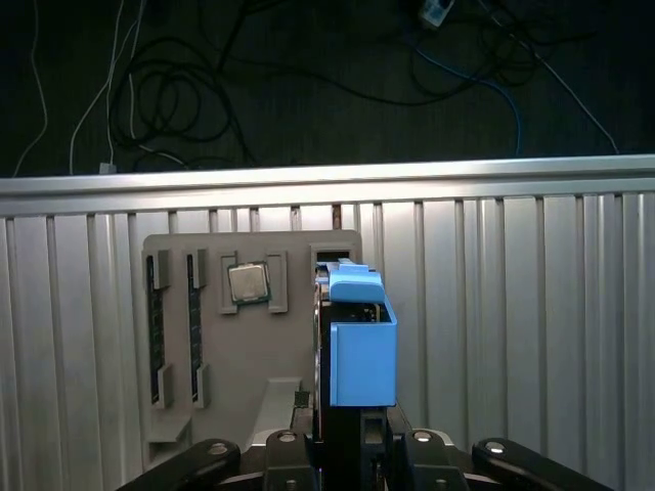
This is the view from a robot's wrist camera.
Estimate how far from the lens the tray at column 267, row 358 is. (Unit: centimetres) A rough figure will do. 39 cm
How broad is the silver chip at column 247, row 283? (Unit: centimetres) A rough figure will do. 4 cm
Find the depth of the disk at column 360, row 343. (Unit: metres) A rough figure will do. 0.11 m
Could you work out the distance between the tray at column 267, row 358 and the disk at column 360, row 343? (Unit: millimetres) 293 mm
